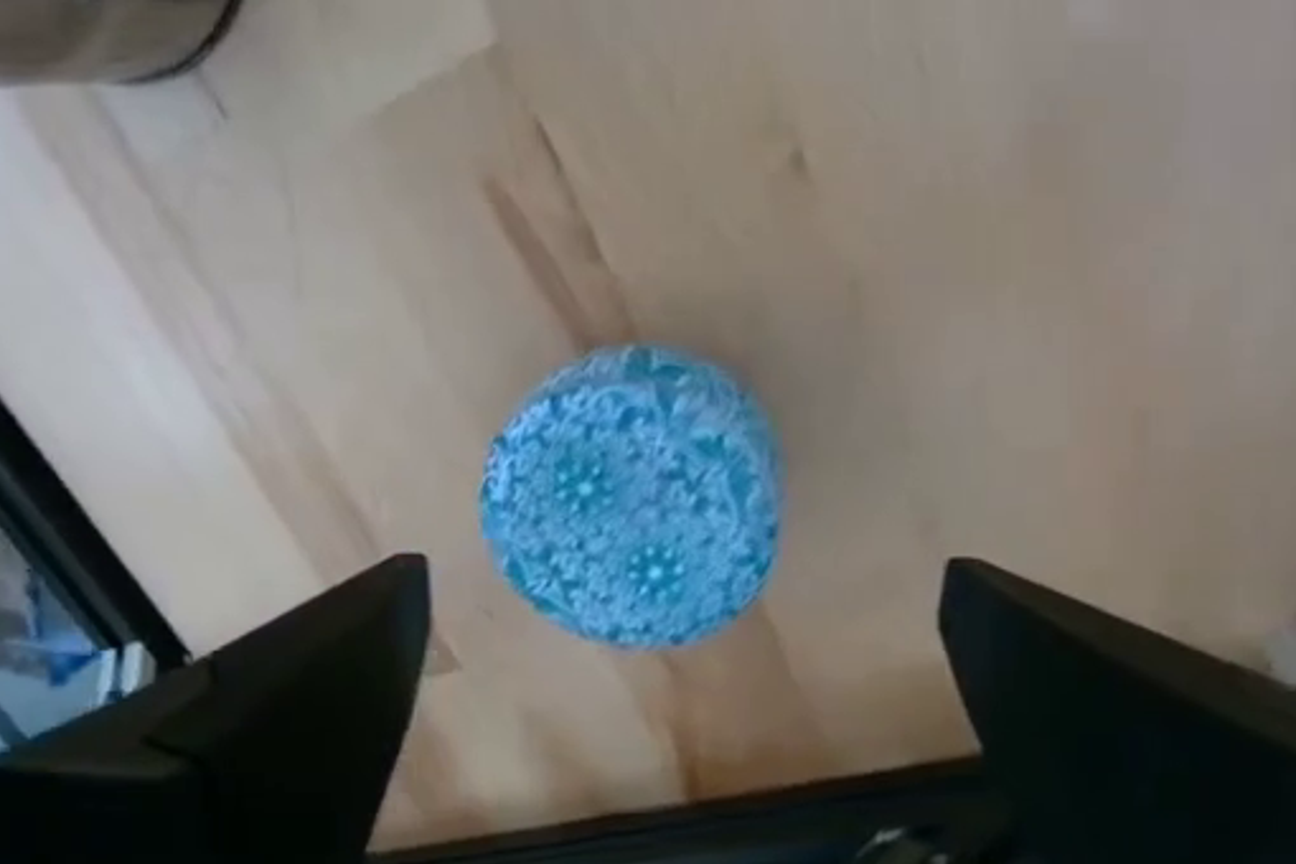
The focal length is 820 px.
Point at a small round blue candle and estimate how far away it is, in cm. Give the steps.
Position in the image: (631, 496)
Opposite edges: (481, 498), (781, 498)
Size in pixels = 781 - 481 = 300 px
Real size: about 5.7 cm
Distance = focal length * real size / size in pixels = 820 * 5.7 / 300 = 15.6 cm
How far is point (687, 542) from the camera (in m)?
0.154
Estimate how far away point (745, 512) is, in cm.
15.0
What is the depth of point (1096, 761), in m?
0.077
